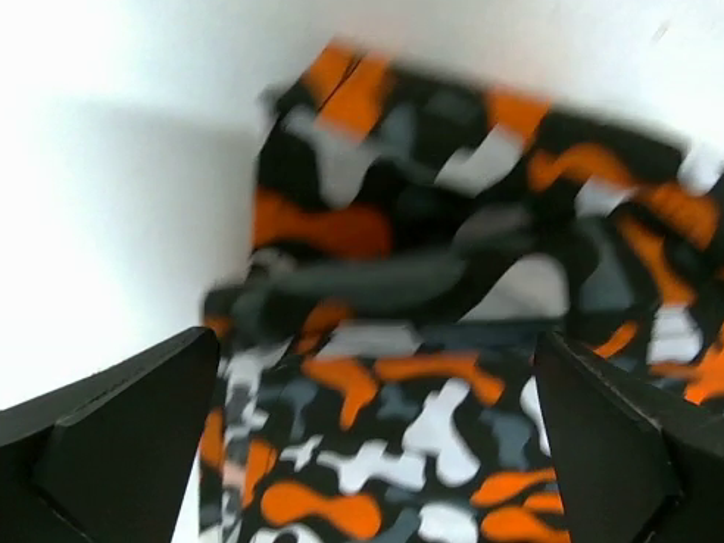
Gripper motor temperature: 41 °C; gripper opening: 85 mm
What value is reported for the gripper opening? The gripper opening is reported as 85 mm.
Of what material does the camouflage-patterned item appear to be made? Fabric
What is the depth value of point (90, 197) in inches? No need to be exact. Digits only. 7
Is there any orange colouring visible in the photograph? Yes, there is.
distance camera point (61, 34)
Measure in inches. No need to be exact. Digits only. 6
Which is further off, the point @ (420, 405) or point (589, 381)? point @ (420, 405)
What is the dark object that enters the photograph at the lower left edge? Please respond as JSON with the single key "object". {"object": "gripper finger"}
